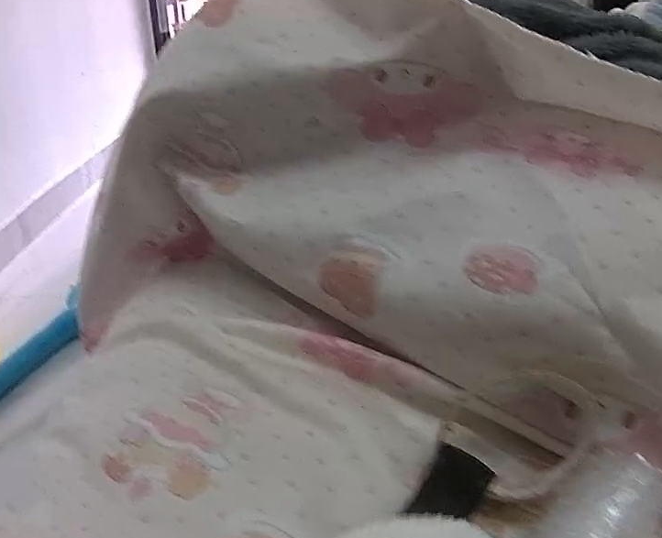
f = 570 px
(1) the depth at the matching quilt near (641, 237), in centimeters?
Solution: 18.2
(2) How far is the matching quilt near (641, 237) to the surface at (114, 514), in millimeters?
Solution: 209
